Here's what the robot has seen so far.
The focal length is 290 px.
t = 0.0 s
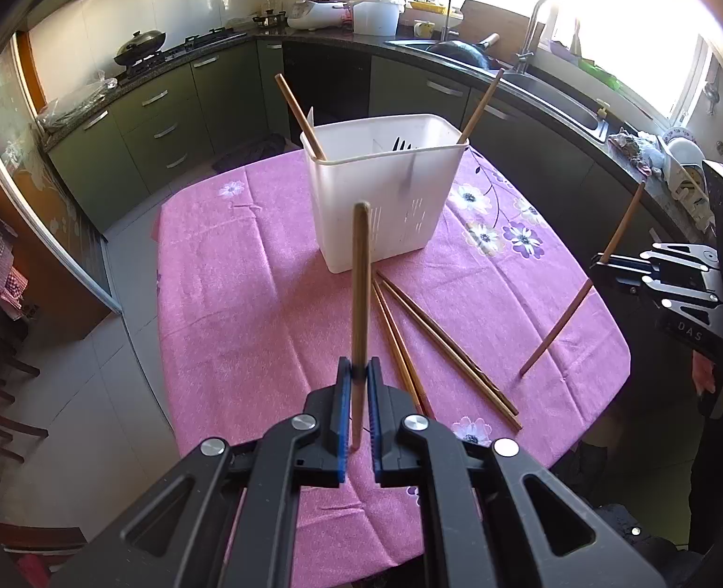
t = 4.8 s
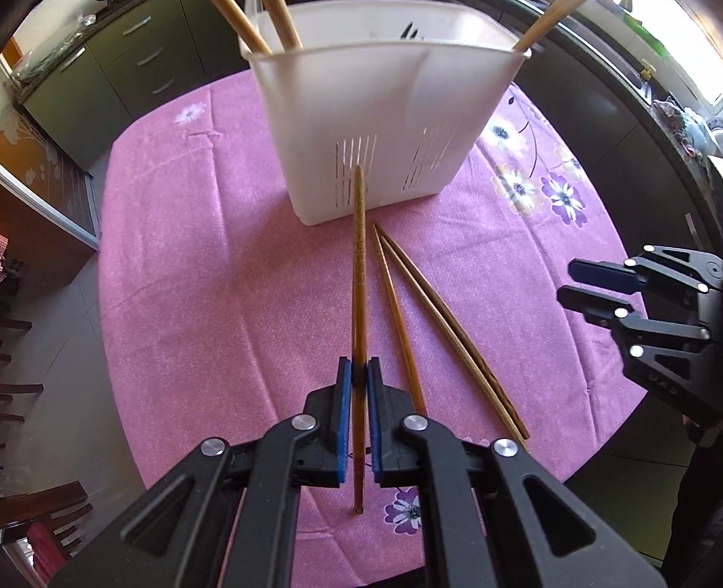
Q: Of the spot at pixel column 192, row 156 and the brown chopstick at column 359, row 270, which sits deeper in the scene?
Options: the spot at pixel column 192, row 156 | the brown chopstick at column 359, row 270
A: the spot at pixel column 192, row 156
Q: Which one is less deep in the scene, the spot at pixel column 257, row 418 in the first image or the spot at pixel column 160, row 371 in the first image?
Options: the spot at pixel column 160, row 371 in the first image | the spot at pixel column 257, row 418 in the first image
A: the spot at pixel column 257, row 418 in the first image
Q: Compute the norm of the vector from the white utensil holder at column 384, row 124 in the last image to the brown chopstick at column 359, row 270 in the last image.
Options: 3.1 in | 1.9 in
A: 3.1 in
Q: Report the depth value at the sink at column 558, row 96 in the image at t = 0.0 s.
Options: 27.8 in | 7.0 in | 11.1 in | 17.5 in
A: 27.8 in
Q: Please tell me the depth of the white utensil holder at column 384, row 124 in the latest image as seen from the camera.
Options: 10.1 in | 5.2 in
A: 5.2 in
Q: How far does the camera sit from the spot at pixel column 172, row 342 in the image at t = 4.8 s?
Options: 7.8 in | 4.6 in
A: 7.8 in
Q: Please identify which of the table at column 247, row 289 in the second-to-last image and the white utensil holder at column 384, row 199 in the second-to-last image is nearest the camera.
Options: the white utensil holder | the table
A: the white utensil holder
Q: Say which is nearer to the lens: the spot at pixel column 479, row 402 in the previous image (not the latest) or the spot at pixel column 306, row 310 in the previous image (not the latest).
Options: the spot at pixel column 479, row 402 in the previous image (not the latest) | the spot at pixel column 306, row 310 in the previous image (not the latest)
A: the spot at pixel column 479, row 402 in the previous image (not the latest)
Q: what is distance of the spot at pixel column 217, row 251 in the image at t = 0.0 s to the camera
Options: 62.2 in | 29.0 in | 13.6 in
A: 13.6 in
